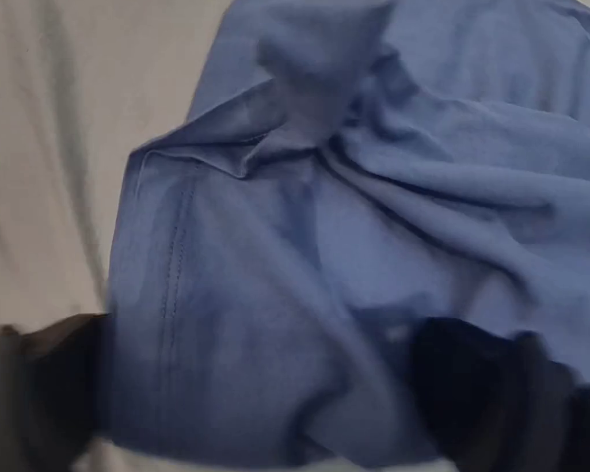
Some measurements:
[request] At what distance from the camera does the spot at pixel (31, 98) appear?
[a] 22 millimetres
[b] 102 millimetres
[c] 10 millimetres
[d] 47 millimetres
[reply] [b] 102 millimetres
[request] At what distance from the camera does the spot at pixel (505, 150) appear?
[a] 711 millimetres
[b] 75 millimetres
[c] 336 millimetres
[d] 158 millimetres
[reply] [d] 158 millimetres
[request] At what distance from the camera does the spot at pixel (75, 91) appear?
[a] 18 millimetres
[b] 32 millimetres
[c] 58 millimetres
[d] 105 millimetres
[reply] [d] 105 millimetres
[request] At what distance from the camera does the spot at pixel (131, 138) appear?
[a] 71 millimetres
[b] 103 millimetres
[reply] [b] 103 millimetres
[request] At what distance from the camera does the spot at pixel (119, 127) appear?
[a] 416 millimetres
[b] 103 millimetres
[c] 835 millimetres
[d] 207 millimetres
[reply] [b] 103 millimetres
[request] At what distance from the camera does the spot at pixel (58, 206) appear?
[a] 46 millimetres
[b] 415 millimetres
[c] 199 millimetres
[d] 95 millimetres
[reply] [d] 95 millimetres
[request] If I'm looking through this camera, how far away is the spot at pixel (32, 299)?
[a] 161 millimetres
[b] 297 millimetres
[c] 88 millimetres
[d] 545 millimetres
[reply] [c] 88 millimetres
